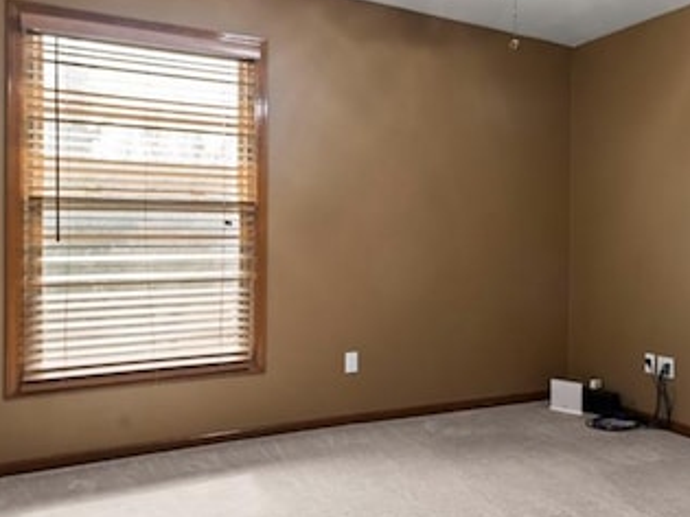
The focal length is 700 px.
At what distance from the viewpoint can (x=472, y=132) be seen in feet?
14.5

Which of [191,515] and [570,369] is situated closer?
[191,515]

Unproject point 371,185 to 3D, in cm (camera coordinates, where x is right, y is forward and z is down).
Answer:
(17, 418, -44)

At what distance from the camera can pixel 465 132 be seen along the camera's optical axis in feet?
14.5

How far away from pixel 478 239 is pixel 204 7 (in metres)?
2.09

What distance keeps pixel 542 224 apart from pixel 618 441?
1.58 meters

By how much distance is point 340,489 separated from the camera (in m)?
3.17

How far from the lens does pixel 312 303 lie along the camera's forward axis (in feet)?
13.4

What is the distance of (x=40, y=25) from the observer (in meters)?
3.50

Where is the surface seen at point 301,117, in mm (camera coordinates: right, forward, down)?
(-223, 4001, -791)

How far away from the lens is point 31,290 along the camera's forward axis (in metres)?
3.57

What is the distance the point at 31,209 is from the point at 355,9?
1.99 metres

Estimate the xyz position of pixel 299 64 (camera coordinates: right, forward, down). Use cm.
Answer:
(-23, 398, -108)

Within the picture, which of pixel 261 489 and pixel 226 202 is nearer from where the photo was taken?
pixel 261 489

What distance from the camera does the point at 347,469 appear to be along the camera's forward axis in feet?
11.2

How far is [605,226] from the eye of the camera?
439 cm

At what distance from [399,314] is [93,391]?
65.8 inches

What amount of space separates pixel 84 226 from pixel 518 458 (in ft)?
7.89

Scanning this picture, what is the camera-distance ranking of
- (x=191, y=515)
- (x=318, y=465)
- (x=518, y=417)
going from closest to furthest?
(x=191, y=515) → (x=318, y=465) → (x=518, y=417)

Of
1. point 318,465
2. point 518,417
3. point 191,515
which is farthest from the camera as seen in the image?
point 518,417

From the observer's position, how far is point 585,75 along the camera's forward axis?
4.56 meters

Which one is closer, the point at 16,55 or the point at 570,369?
the point at 16,55

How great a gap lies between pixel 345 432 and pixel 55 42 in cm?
245
